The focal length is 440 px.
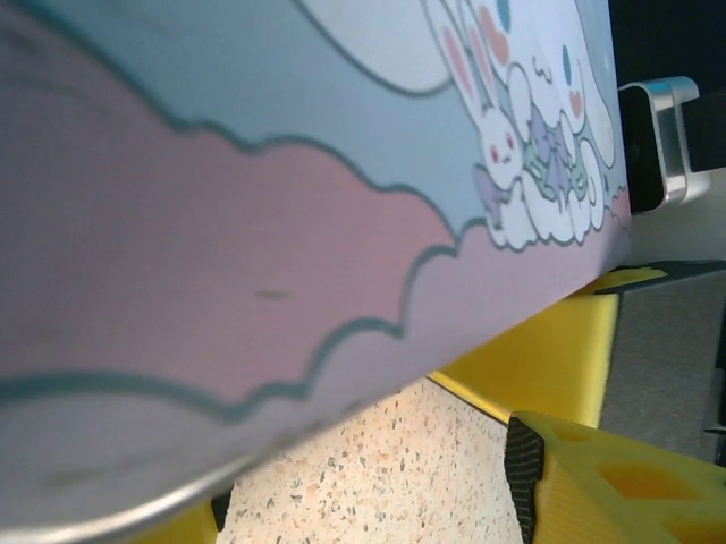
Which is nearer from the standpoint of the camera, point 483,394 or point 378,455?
point 483,394

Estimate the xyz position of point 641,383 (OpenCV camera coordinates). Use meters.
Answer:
(0.059, 0.024, 0.093)

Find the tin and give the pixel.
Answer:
(283, 170)

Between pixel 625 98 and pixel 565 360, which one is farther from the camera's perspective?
pixel 625 98

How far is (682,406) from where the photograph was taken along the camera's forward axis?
9.8cm

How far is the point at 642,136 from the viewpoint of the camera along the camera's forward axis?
14.4cm

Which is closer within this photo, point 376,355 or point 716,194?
point 376,355

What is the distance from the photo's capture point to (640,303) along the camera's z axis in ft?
0.301

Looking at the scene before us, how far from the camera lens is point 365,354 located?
2.46 inches

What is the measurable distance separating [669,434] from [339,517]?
0.092m

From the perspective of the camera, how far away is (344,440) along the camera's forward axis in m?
0.137

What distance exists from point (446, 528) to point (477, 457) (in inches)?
1.44

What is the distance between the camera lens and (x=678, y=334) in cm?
9.6

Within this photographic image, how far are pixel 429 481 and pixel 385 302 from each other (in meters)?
0.135

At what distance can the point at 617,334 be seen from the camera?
0.293 feet

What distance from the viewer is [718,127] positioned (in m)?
0.133

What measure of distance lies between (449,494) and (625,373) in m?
0.118

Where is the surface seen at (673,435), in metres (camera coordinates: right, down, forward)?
(0.070, 0.037, 0.098)
